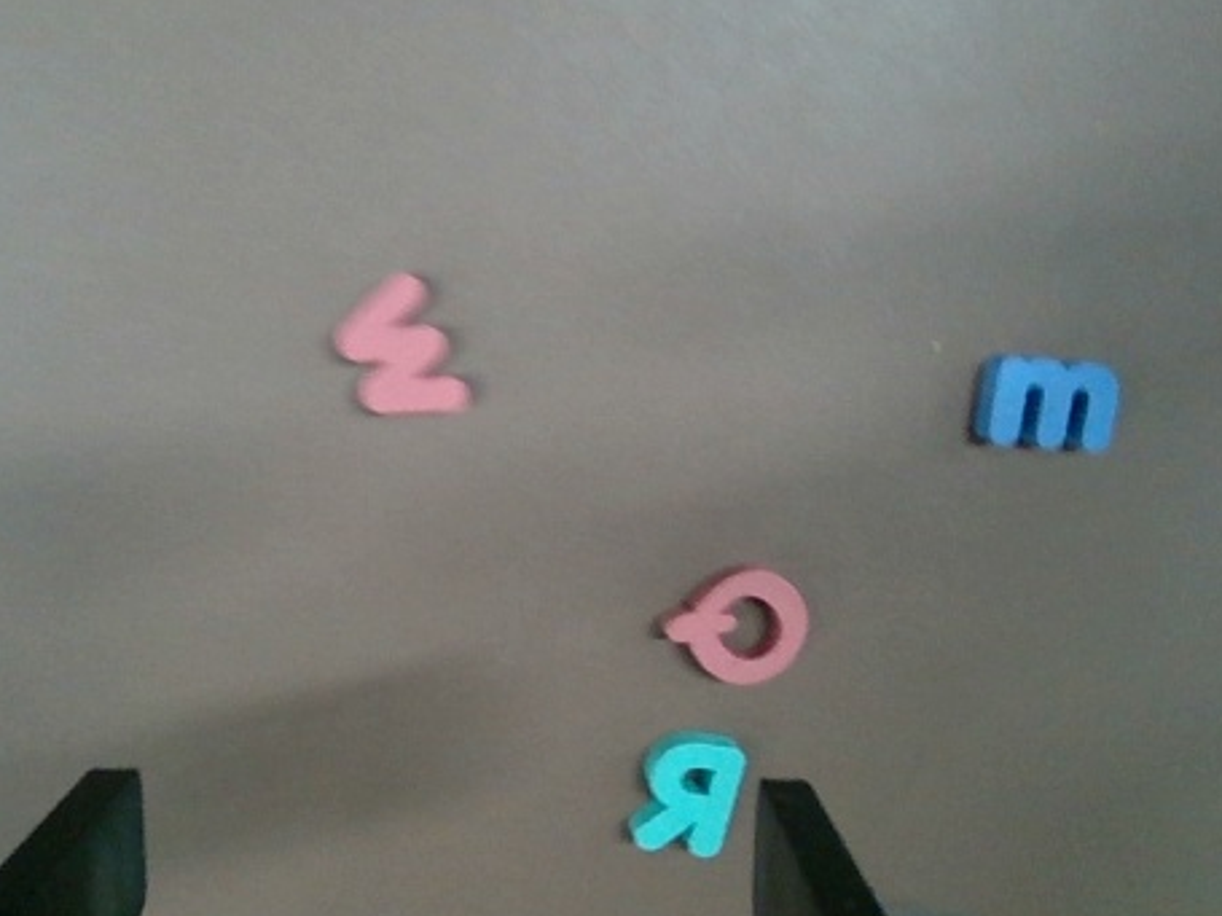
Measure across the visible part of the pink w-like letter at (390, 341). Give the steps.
Real size ≈ 3.1 cm
Edges: (370, 295), (421, 413)
Size in the image = √((421 - 370)² + (413 - 295)²) = 129 px
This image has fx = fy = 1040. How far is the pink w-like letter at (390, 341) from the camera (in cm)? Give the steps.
Depth = focal length × real size / size in the image = 1040 × 3.1 / 129 = 25.0 cm
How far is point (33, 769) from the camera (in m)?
0.27
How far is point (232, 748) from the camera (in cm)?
27.7
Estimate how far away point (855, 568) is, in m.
0.29
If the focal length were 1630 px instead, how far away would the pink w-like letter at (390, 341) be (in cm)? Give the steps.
Depth = focal length × real size / size in the image = 1630 × 3.1 / 129 = 39.2 cm
